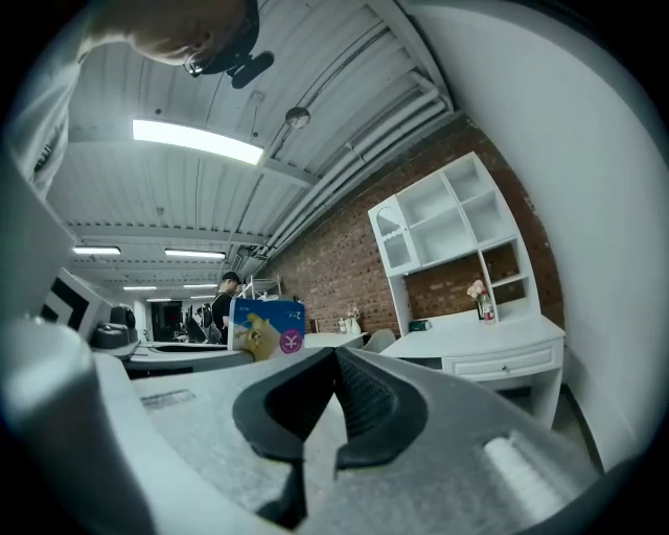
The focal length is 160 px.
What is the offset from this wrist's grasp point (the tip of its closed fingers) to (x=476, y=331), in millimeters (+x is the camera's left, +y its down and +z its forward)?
(-907, 364, 650)

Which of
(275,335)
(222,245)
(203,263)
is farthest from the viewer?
(203,263)

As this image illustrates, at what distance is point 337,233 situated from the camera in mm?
2236

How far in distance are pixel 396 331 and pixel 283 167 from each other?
7.732ft

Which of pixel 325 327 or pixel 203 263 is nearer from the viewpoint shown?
pixel 325 327

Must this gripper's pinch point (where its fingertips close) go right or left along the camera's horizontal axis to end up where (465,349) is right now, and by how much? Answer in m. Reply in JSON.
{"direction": "right", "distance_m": 0.677}

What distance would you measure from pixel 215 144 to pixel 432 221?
6.502 feet

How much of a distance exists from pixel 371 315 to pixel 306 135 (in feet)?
7.362

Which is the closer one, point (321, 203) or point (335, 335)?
point (335, 335)

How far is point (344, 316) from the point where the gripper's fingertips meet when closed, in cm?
209.2

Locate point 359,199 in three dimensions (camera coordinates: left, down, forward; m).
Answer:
(-0.320, -0.886, 1.958)

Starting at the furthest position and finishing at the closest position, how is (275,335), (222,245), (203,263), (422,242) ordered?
(203,263) > (222,245) > (422,242) > (275,335)

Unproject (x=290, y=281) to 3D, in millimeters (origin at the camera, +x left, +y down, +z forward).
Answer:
(924, 317, 3172)

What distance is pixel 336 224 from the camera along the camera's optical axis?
2.251 metres

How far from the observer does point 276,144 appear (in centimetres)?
146.4

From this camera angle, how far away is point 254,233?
3.216 m

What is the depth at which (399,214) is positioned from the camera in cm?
122.6

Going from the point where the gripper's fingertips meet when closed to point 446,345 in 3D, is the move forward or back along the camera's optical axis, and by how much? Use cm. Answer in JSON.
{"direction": "forward", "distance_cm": 64.4}

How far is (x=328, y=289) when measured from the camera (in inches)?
91.94

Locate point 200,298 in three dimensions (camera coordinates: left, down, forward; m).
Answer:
(4.484, 1.069, 4.248)

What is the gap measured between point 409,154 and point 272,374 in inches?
82.33

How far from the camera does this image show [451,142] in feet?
3.622

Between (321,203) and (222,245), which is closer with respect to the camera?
(321,203)

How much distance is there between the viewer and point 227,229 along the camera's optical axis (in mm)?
2762

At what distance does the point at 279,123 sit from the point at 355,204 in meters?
1.317

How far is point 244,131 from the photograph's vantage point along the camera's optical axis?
3.985 feet

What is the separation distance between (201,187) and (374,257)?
2543 millimetres
